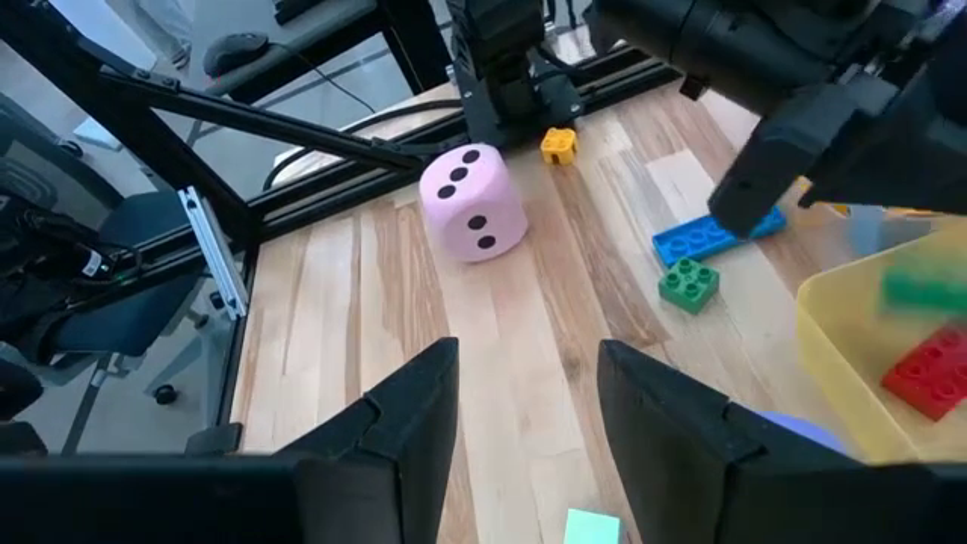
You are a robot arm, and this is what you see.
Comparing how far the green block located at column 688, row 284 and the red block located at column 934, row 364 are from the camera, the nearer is the red block.
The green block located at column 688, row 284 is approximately 3.8 centimeters in width.
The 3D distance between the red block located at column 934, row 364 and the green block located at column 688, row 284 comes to 14.4 centimeters.
